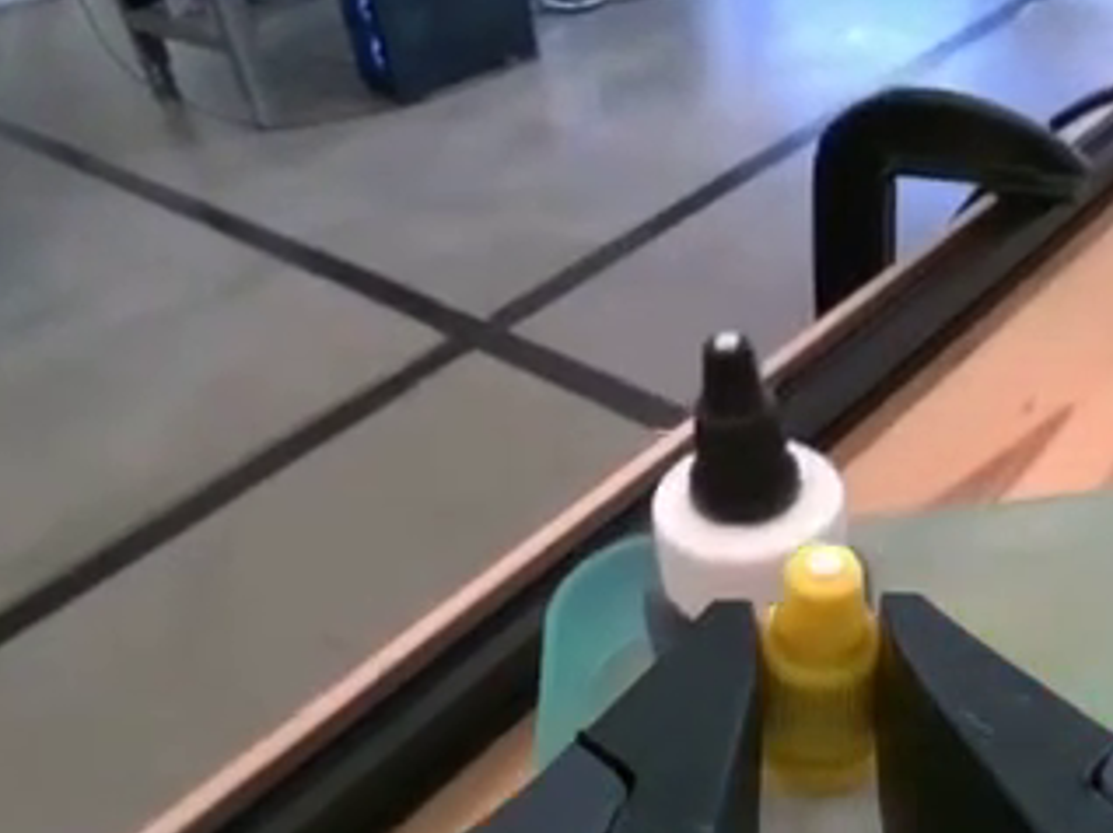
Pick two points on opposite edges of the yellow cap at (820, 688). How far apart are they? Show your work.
Actual size: about 2.1 cm
Endpoints: (820, 547), (820, 792)
Size in pixels = 792 - 547 = 245 px
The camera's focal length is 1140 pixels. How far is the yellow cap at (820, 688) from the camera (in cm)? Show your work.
Depth = focal length * actual size / size in pixels = 1140 * 2.1 / 245 = 9.8 cm
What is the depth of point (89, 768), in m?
1.320
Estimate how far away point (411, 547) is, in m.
1.575
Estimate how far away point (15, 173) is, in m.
2.876
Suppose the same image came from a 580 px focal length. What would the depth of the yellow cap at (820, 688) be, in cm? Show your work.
Depth = focal length * actual size / size in pixels = 580 * 2.1 / 245 = 5.0 cm
